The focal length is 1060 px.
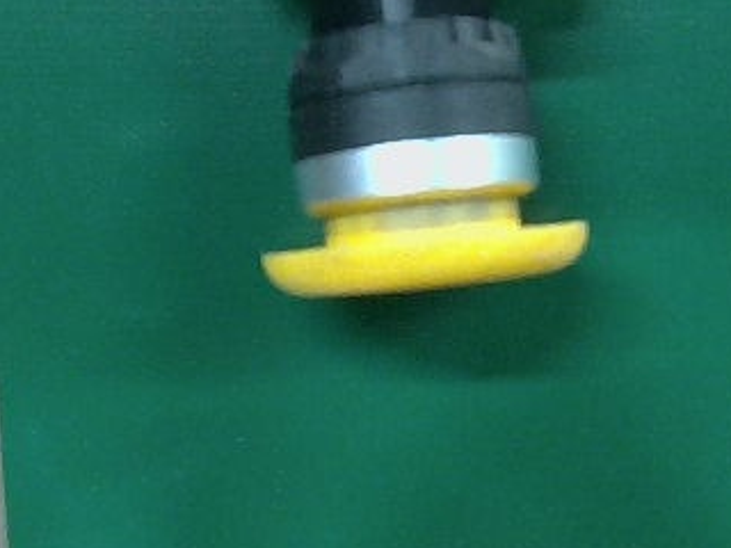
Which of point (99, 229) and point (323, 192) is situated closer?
point (323, 192)

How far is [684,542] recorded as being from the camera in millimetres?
144

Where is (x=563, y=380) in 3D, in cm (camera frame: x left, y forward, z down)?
(-2.7, 14.3, 1.4)

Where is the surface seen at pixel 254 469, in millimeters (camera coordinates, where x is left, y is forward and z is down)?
(15, 148, 27)

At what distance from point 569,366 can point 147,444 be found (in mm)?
59

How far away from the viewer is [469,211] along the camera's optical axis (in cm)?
12.4

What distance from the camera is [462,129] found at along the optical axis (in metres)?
0.12

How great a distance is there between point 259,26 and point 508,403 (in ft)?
0.20

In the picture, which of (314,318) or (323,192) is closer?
(323,192)

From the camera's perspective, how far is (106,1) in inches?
5.55

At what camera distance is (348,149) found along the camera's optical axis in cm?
12.2

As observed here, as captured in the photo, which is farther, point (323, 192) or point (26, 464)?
point (26, 464)

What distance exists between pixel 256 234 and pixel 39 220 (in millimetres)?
29

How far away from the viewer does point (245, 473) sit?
14.8 centimetres

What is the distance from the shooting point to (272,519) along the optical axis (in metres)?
0.15

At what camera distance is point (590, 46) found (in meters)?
0.14

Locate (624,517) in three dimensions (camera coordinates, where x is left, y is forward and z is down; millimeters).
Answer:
(-36, 144, 34)

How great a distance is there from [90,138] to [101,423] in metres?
0.04

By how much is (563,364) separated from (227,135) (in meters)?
0.05

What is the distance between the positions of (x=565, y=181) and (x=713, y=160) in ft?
0.06

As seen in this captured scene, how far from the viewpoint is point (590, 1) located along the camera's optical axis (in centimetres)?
13.7
